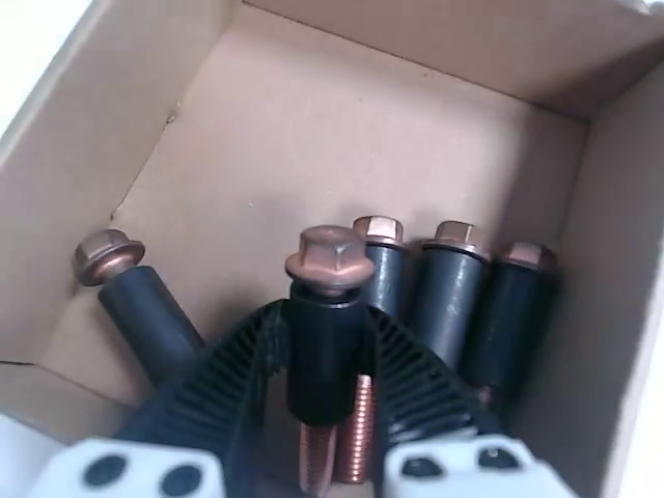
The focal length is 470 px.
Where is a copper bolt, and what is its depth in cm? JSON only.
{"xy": [329, 256], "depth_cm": 11.4}
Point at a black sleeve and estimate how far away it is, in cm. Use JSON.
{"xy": [324, 363], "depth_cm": 12.1}
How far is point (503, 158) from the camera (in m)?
0.185
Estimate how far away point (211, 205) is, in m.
0.178
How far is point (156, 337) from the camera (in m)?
0.146
